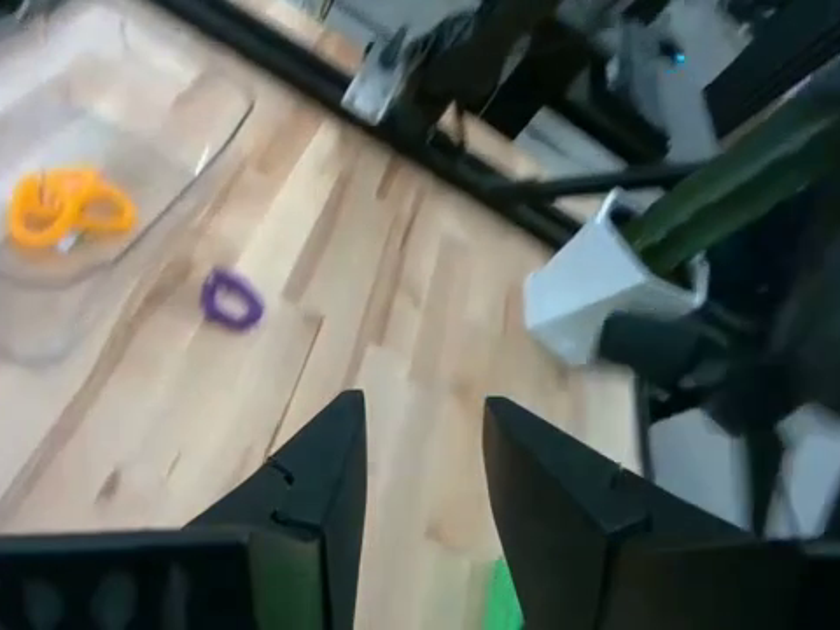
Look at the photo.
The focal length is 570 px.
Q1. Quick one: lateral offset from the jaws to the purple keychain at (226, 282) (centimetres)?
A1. Left by 14.5 cm

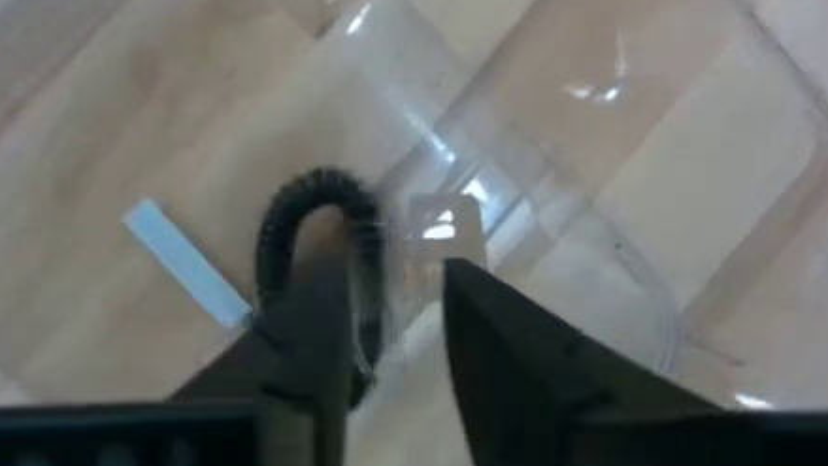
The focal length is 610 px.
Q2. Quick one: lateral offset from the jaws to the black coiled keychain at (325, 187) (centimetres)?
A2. Left by 1.7 cm

